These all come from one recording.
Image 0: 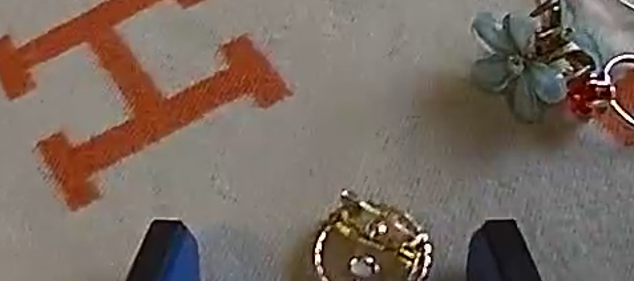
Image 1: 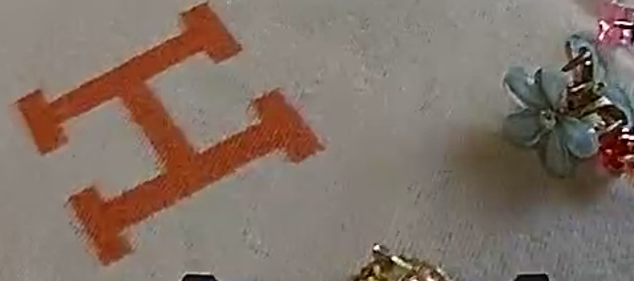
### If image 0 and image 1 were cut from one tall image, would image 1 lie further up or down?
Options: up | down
up

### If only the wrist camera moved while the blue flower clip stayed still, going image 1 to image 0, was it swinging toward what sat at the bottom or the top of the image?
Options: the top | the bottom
the bottom

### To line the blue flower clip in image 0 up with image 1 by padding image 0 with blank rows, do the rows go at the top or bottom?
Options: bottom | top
top

